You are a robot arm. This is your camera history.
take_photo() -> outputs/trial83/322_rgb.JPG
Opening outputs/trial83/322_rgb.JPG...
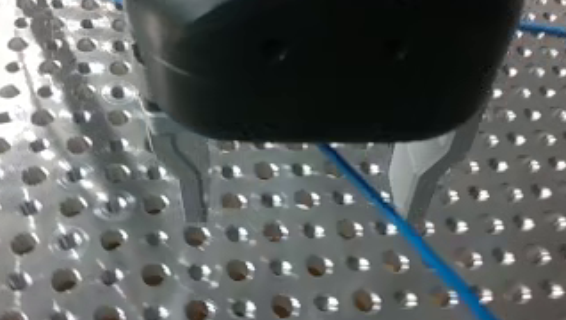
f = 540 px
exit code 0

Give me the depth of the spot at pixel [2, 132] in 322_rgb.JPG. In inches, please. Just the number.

8.0

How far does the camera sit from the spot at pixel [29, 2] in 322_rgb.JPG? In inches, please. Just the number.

9.8

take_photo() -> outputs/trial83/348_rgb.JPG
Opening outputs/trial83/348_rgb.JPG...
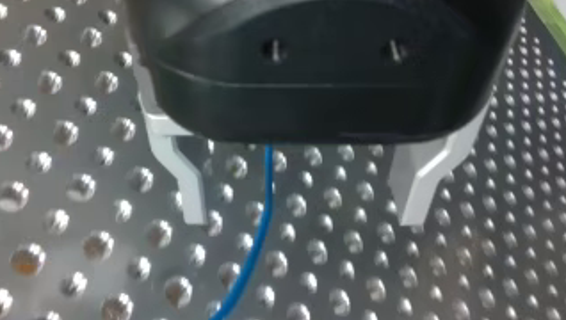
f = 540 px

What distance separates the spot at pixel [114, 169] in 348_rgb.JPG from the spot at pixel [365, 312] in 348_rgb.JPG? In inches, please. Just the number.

4.2

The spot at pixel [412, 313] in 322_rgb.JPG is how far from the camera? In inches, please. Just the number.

7.2

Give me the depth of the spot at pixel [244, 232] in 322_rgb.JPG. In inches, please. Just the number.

7.6

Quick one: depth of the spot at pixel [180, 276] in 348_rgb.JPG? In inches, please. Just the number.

6.7

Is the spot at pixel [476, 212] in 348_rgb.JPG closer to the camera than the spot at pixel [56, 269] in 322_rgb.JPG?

no

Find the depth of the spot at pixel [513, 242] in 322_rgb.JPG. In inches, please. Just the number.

8.2

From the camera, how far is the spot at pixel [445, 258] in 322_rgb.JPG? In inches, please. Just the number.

7.9

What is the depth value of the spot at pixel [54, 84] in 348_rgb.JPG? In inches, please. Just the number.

7.2

